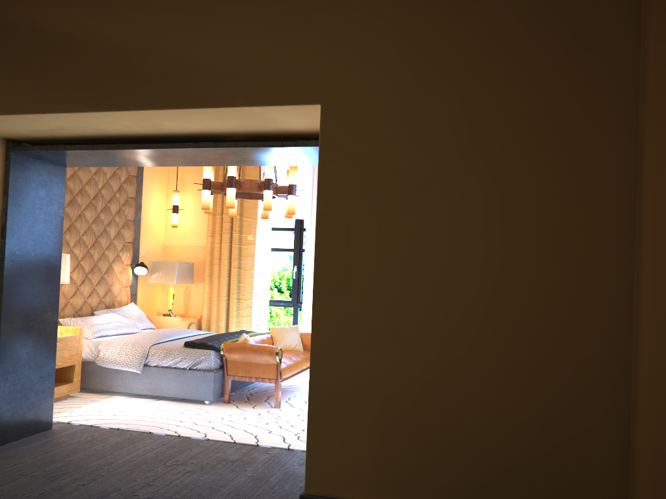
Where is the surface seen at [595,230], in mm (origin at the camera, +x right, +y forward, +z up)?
(1207, 2653, 141)

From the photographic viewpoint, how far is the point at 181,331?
22.0 feet

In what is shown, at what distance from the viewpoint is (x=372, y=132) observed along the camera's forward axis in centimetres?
292

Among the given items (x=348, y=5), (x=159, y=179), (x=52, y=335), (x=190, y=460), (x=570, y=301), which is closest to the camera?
(x=570, y=301)

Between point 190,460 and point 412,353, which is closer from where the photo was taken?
point 412,353

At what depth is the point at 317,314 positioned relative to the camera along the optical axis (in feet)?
9.70

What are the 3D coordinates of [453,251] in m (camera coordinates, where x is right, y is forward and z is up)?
(0.59, 2.80, 0.05)

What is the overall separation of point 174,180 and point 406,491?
6.74 metres

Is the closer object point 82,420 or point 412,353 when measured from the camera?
point 412,353

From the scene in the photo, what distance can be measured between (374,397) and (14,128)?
9.66ft

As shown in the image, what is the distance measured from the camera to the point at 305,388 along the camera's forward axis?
6.68m

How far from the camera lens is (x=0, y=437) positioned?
13.5 ft

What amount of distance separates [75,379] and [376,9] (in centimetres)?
461

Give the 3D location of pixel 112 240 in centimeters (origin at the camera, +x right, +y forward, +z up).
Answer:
(-277, 722, 26)

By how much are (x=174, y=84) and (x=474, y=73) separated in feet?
5.31

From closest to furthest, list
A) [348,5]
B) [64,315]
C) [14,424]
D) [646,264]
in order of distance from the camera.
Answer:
[646,264], [348,5], [14,424], [64,315]

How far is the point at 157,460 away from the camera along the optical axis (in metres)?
3.96

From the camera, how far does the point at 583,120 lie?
268cm

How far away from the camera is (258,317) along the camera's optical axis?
7.98 meters

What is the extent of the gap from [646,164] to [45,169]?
4.09m

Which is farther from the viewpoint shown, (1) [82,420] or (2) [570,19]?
(1) [82,420]

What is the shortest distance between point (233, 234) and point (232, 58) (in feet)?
16.5

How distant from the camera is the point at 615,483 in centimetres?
259
